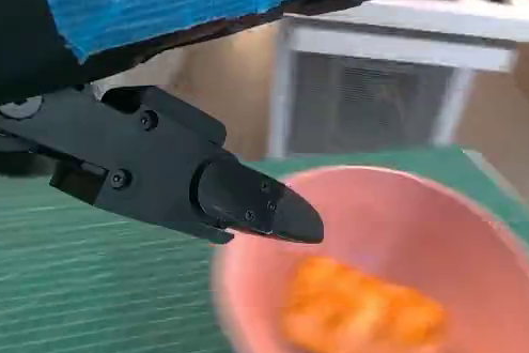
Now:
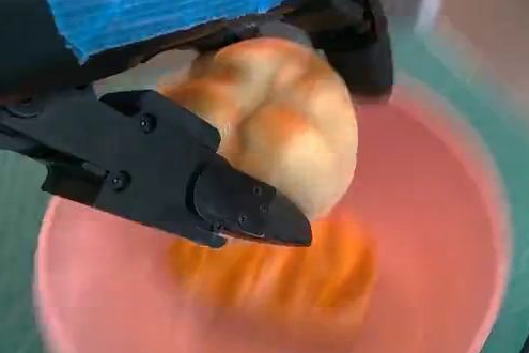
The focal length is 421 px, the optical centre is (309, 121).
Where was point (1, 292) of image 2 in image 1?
[90, 331]
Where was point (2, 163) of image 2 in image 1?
[84, 218]
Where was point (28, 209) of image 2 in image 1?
[108, 260]
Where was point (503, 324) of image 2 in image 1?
out of view
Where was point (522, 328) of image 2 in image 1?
out of view
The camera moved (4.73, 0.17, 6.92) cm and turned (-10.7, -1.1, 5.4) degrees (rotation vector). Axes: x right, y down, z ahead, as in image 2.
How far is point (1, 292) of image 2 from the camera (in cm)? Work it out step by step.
Match in image 1: (90, 331)
Lens distortion: small
Corrected for the turn = (90, 331) rotated by (10.7, 1.1, -5.4) degrees = (131, 256)
Shift in x = 131 − 1 = 130 px
Pixels from centre = 131 − 309 = -178 px
Depth = (focal length × move right − pixels from centre × move ahead) ÷ shift = (421 × 4.73 − (-178) × 6.92) ÷ 130 = (1991.33 − (-1231.76)) ÷ 130 = 3223.09 ÷ 130 = 24.8 cm
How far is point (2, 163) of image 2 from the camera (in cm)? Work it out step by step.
Match in image 1: (84, 218)
Lens distortion: small
Corrected for the turn = (84, 218) rotated by (10.7, 1.1, -5.4) degrees = (107, 157)
Shift in x = 107 − 2 = 105 px
Pixels from centre = 107 − 309 = -202 px
Depth = (focal length × move right − pixels from centre × move ahead) ÷ shift = (421 × 4.73 − (-202) × 6.92) ÷ 105 = (1991.33 − (-1397.84)) ÷ 105 = 3389.17 ÷ 105 = 32.3 cm
